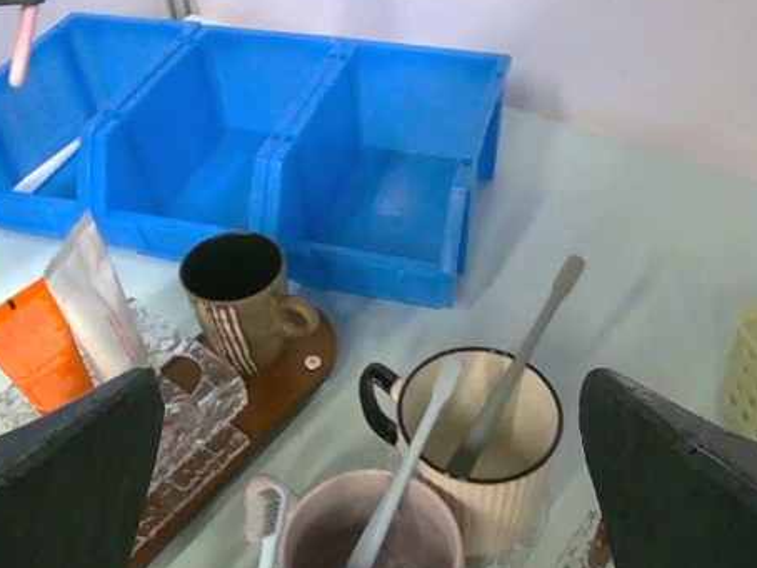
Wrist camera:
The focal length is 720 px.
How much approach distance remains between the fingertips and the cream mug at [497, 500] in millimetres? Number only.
71

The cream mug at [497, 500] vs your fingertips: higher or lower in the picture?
lower

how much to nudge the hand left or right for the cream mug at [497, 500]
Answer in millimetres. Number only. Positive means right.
+66

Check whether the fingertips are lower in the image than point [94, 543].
no

